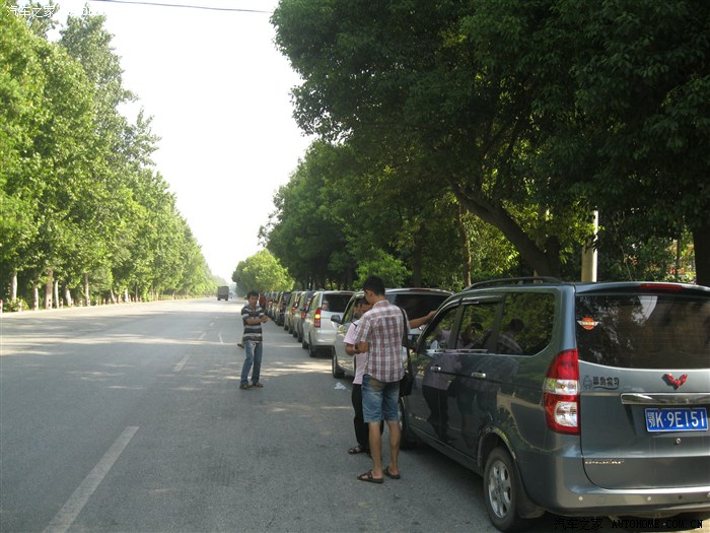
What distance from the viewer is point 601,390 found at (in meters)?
3.99

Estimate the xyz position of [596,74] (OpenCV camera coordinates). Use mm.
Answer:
(2806, -2223, 7473)

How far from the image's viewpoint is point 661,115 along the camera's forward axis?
701cm

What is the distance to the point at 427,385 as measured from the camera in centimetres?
609

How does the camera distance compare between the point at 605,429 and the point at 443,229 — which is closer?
the point at 605,429

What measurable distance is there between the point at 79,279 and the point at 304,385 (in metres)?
59.4

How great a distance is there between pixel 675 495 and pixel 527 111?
30.7ft

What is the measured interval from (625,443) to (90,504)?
3.87 meters

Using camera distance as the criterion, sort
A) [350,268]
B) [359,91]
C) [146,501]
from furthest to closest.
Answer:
[350,268], [359,91], [146,501]

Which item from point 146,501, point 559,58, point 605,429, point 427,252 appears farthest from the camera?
point 427,252

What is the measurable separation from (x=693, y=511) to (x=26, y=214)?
116 ft

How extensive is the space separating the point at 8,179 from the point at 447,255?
22229mm

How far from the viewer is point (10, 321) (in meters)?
31.5

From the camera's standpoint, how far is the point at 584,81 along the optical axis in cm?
775

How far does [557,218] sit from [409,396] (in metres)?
8.14

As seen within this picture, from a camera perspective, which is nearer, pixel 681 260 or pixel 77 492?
pixel 77 492

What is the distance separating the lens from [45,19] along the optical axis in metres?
47.2

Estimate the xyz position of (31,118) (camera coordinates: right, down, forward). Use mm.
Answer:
(-16405, -7520, 32719)

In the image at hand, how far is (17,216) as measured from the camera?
32.6 m

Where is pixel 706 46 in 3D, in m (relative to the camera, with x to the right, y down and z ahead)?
(3.89, -2.44, 7.14)

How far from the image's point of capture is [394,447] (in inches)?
233

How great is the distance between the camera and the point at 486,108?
38.3 feet

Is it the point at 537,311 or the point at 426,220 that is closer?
the point at 537,311
